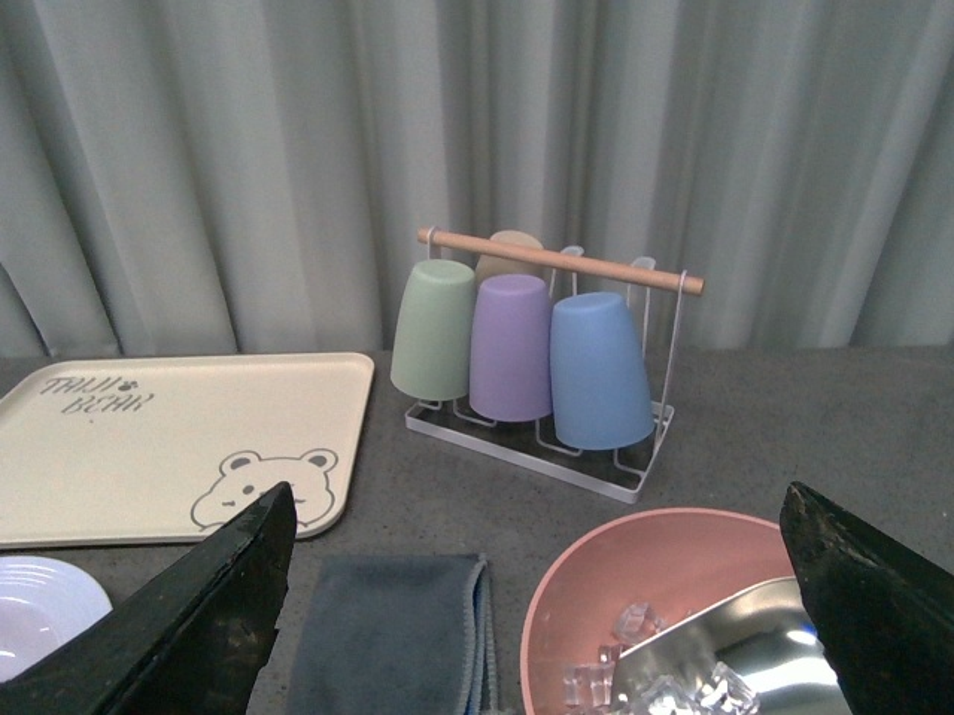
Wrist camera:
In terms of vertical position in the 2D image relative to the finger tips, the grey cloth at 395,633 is further down.
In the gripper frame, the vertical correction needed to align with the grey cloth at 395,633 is 266 mm down.
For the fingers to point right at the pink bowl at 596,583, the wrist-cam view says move down.
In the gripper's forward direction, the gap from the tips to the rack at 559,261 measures 383 mm.
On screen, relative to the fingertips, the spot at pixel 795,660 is lower.
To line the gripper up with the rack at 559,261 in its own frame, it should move 57 mm to the right and 99 mm down.
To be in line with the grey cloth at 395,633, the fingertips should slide 60 mm to the left.
